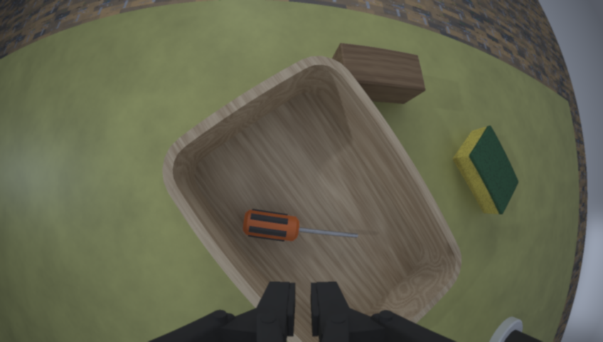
**Which is closer: the block at (382, 72), the point at (401, 34)?**
The block at (382, 72).

**Guess how far the sponge at (486, 170) is from the lens. No need to be exact.**
22 cm, roughly.

**Judging from the image, how far is the screwdriver at (279, 226) from the bin at (322, 180)? No need to be exact.**
6 cm or so.

**The bin at (322, 180) closer than the screwdriver at (279, 226)?**
No

**Tell me the distance between the camera and the point at (554, 180). No need to be exact.**
Roughly 30 cm from the viewpoint.

**Has the point at (302, 7) got more than 9 cm of space between it and the camera?**
Yes

**Out of the point at (486, 293) and the point at (157, 23), which is closer in?**
That's the point at (157, 23).

**Checking: how far is the point at (166, 142) from my camera right now? No need to be exact.**
Approximately 20 cm.

